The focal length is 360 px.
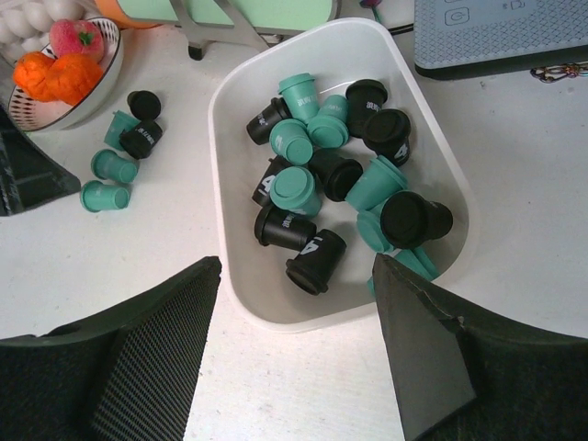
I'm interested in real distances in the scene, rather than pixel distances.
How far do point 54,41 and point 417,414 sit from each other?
24.29 inches

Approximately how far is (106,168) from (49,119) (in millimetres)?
217

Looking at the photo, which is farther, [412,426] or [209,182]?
[209,182]

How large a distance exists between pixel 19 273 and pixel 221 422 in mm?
328

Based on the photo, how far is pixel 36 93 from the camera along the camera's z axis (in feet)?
1.637

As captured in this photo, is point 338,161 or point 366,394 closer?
point 366,394

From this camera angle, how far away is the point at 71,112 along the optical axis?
0.450 metres

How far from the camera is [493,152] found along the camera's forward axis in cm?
27.3

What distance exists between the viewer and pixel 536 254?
23.6 centimetres

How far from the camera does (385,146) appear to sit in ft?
0.865

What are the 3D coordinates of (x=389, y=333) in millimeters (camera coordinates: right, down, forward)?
(32, 39, 126)

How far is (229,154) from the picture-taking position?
0.313 m

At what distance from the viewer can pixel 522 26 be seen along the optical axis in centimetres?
25.2

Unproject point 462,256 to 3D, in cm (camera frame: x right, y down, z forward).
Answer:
(8.8, 1.8, 19.1)

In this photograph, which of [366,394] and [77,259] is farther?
[77,259]

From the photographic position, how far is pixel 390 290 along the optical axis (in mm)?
123

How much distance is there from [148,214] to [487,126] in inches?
12.99

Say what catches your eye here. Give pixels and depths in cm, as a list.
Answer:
- white plastic rounded-rectangular storage basket [432,148]: 23.6 cm
- patterned fruit bowl [108,69]: 46.1 cm
